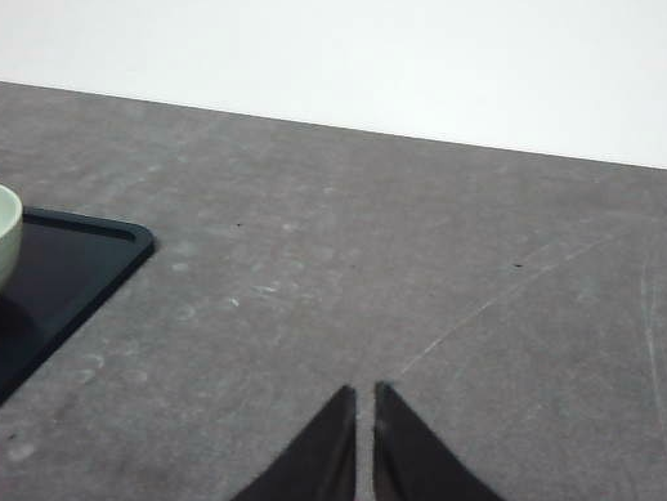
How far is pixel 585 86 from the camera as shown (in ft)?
2.169

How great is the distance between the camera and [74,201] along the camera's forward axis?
1.619 ft

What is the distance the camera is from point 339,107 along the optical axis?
0.721 metres

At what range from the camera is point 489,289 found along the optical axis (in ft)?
1.382

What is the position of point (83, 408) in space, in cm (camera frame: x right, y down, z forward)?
(-12.4, 7.9, 29.6)

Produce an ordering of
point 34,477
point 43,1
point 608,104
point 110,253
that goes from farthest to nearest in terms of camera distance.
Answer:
point 43,1 → point 608,104 → point 110,253 → point 34,477

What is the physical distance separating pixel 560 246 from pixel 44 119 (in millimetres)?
557

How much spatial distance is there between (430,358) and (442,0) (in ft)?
1.504

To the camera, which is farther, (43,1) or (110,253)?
(43,1)

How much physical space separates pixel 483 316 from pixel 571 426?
10.3 centimetres

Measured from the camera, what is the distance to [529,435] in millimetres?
296

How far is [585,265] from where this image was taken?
18.18 inches

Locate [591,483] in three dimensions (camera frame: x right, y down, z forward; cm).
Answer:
(12.4, 11.2, 27.2)

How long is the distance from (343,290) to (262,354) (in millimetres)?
88

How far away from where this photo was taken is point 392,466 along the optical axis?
9.1 cm

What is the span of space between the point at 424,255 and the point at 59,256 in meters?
0.263

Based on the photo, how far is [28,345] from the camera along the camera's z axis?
1.061 ft

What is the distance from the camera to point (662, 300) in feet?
1.388

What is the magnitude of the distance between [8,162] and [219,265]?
10.42 inches

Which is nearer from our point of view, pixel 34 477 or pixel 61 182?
pixel 34 477

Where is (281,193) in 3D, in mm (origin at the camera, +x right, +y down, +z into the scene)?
(-48, -52, 540)

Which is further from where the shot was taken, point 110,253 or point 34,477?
point 110,253

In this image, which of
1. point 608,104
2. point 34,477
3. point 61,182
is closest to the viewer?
point 34,477
